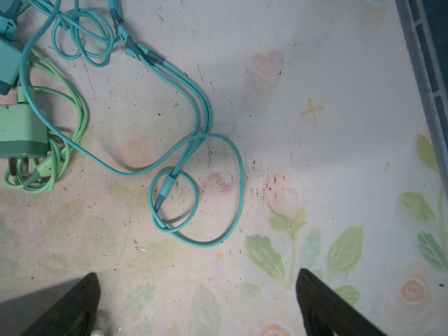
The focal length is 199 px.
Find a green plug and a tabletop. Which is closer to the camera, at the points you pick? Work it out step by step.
Green plug: at (14, 132), depth ≈ 17.7 cm
Tabletop: at (305, 166), depth ≈ 21.1 cm
Depths: 17.7 < 21.1
Closer to the camera: green plug
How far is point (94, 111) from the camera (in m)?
0.21
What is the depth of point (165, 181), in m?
0.20
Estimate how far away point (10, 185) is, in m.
0.20
